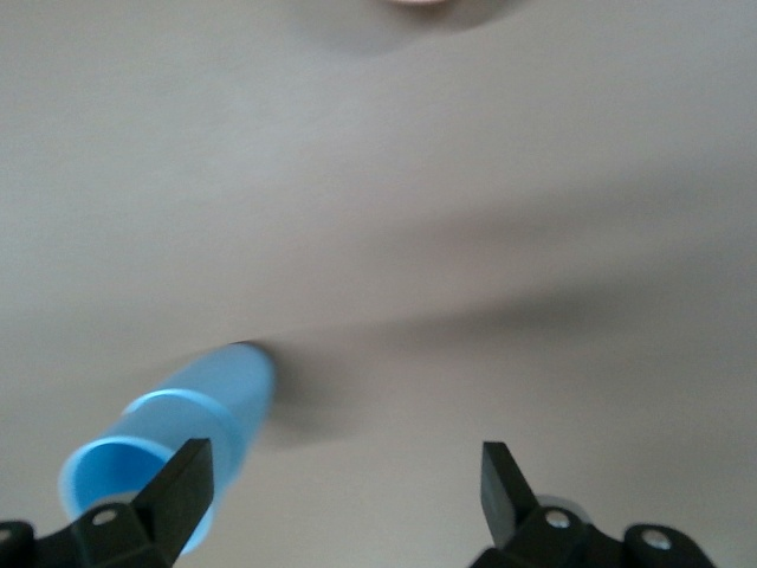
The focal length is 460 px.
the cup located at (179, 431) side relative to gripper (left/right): left
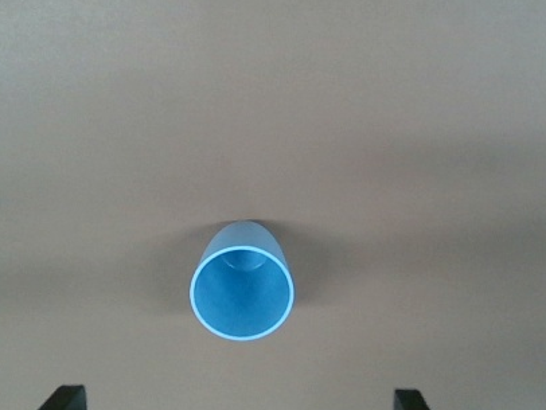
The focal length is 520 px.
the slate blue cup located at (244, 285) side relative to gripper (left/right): left
